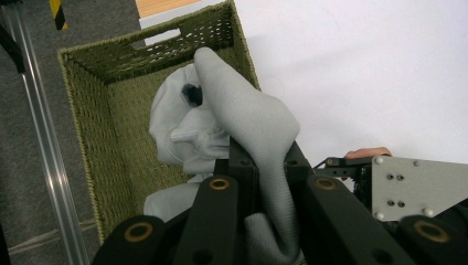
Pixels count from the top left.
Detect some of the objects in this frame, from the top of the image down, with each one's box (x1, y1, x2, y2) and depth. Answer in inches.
green woven basket: [59, 1, 258, 242], 17.3 in
metal rail: [2, 2, 89, 265], 42.7 in

